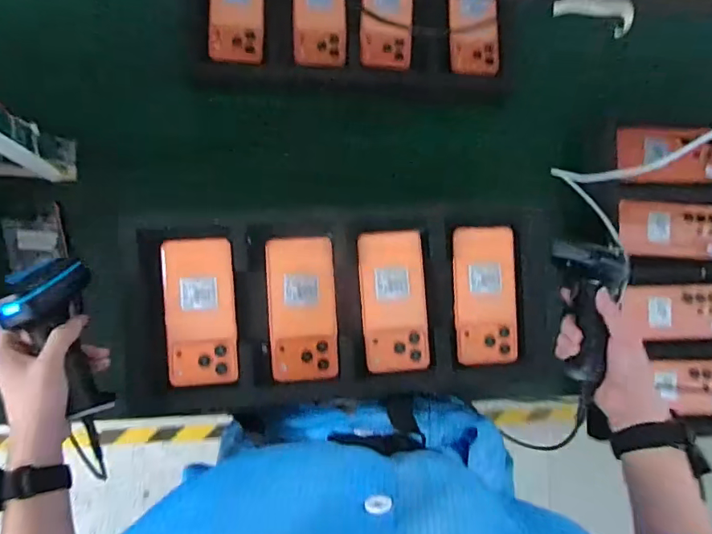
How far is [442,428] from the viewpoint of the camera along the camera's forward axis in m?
0.541

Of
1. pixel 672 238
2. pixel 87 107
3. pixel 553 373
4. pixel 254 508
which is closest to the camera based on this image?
pixel 254 508

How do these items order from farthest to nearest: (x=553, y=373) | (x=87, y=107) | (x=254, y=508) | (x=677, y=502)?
(x=87, y=107) → (x=553, y=373) → (x=677, y=502) → (x=254, y=508)

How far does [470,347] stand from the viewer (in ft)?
1.906

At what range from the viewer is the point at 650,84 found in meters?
0.670

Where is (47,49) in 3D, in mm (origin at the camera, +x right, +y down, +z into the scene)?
(-393, -277, 619)

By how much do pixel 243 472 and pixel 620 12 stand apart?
0.429 m

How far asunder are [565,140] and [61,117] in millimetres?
735

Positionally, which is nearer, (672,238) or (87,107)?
(87,107)

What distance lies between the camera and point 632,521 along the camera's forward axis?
486 mm

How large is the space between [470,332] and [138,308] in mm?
380

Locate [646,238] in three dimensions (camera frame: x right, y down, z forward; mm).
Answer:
(437, -43, 731)

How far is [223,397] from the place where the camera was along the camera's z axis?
55.2 centimetres

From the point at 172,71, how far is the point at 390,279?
16.36 inches

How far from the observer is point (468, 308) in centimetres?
58.5

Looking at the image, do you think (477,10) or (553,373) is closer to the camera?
(553,373)

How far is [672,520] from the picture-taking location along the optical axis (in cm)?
46.4

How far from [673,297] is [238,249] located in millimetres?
632

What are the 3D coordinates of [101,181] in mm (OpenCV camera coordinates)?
(-358, -121, 685)

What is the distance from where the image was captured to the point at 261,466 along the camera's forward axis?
40.0 cm

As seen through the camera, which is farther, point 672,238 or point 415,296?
point 672,238

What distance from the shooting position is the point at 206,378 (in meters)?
0.546

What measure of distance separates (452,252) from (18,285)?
460 mm
